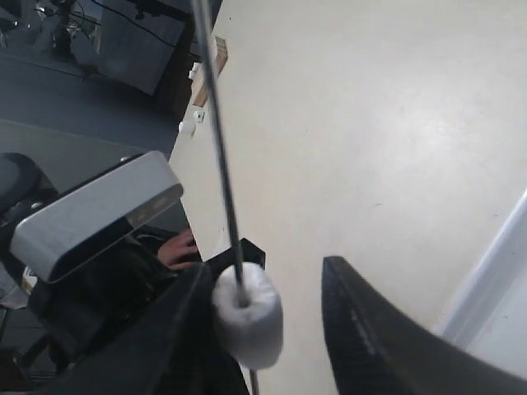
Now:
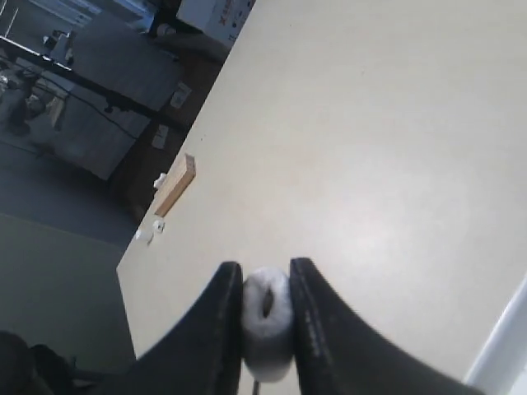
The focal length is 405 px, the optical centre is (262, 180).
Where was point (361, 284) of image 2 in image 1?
[409, 116]
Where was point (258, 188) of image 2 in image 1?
[292, 50]
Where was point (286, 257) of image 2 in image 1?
[325, 112]
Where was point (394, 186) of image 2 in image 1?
out of view
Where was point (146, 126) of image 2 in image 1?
[182, 31]
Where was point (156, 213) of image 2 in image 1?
[194, 104]
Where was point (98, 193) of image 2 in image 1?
[147, 109]
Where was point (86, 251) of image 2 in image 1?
hidden
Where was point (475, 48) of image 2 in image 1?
out of view
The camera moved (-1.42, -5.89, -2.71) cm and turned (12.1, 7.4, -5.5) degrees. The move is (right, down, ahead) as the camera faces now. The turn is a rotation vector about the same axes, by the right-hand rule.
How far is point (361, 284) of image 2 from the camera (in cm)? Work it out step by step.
Same point in image 1: (409, 116)
Lens distortion: small
With the camera's turn undone = (409, 116) rotated by (-12.1, -7.4, 5.5) degrees = (352, 214)
Shift in y = 214 - 284 = -70 px
Pixels from centre = 214 - 180 = 34 px
Depth = (focal length * move down - pixels from centre * move ahead) / shift = (405 * (-5.89) - 34 * (-2.71)) / (-70) = (-2385.45 - (-92.14)) / (-70) = -2293.31 / (-70) = 32.8 cm
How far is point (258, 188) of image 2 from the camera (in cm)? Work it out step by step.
Same point in image 1: (292, 50)
Lens distortion: small
With the camera's turn undone = (292, 50) rotated by (-12.1, -7.4, 5.5) degrees = (247, 141)
Shift in y = 141 - 188 = -47 px
Pixels from centre = 141 - 180 = -39 px
Depth = (focal length * move down - pixels from centre * move ahead) / shift = (405 * (-5.89) - (-39) * (-2.71)) / (-47) = (-2385.45 - 105.69) / (-47) = -2491.14 / (-47) = 53.0 cm
